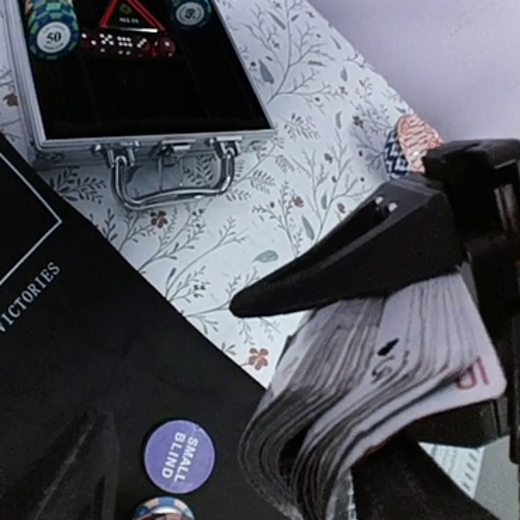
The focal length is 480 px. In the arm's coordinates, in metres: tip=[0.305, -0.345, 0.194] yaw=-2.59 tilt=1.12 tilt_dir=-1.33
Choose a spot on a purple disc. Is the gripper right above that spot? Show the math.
Purple disc: pixel (179, 454)
Where the gripper would land: (51, 441)
Error right in the image: about 0.078 m
Error up in the image: about 0.000 m
Image right, in the arm's axes = (cos(yaw), sin(yaw)) = (cos(-2.59), sin(-2.59)) = (-0.852, -0.524)
Image up, in the arm's axes = (-sin(yaw), cos(yaw)) = (0.524, -0.852)
Move = error right * image right + error up * image up = 0.078 * (-0.852, -0.524) + 0.000 * (0.524, -0.852) = (-0.066, -0.041) m
Target = tip + move = (0.305, -0.345) + (-0.066, -0.041) = (0.239, -0.386) m
Length of the move = sqrt((-0.066)^2 + (-0.041)^2) = 0.078 m
Lined up (within 0.02 m)? 0.078 >= 0.02, so no
